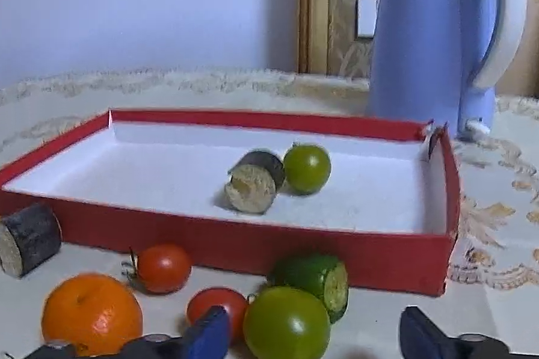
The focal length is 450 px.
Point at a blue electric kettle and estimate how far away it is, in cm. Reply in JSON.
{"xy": [451, 15], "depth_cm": 40.7}
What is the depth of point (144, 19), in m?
1.003
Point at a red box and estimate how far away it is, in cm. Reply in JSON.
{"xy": [127, 180], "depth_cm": 33.7}
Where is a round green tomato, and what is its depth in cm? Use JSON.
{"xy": [284, 324], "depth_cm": 16.5}
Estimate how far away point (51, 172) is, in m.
0.336
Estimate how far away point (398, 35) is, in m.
0.439
